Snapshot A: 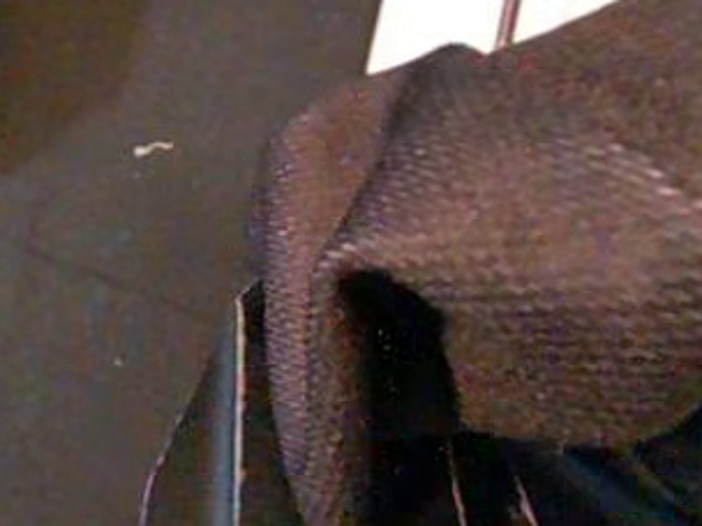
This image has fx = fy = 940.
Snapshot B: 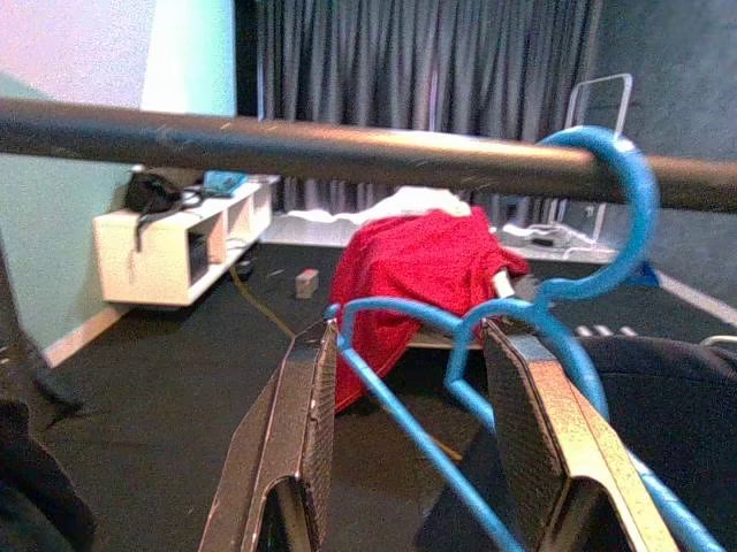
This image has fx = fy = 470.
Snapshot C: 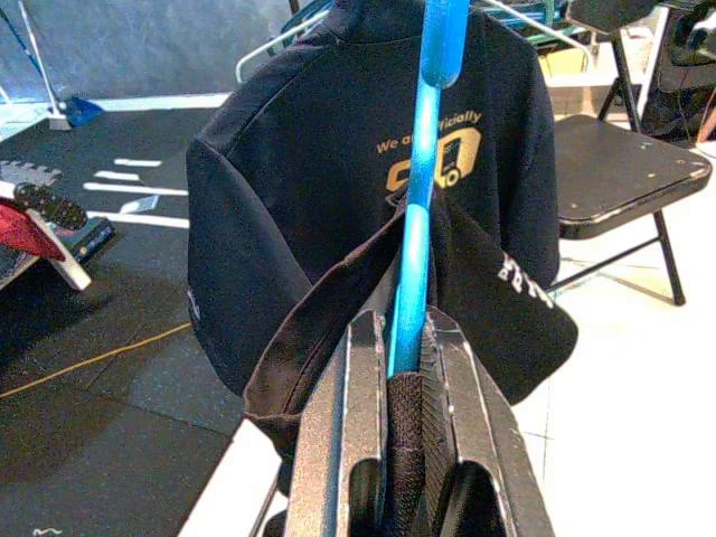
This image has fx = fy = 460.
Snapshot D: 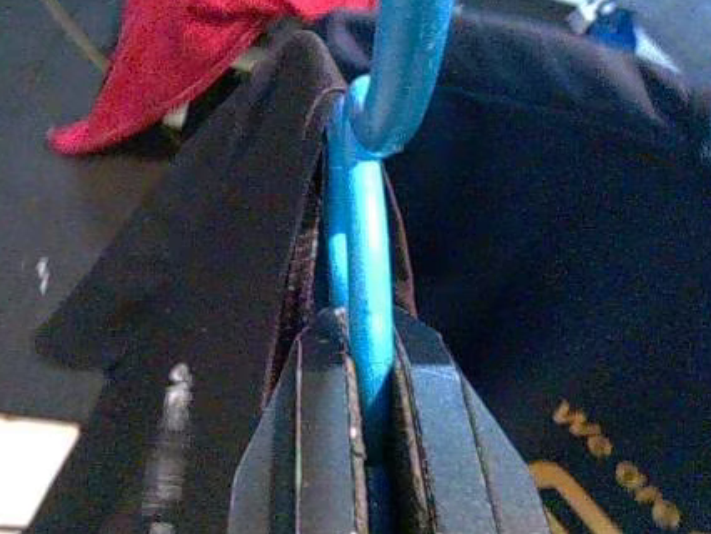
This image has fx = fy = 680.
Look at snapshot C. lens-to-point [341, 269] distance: 14 centimeters
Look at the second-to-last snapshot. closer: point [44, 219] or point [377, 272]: point [377, 272]
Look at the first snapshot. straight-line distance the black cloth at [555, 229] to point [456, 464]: 2 centimeters
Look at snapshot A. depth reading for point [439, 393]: 7 centimeters
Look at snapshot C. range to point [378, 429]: 7 centimeters
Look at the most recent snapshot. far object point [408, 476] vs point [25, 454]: point [25, 454]
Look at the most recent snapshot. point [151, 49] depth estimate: 116 centimeters
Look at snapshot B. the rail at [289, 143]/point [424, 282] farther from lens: point [424, 282]
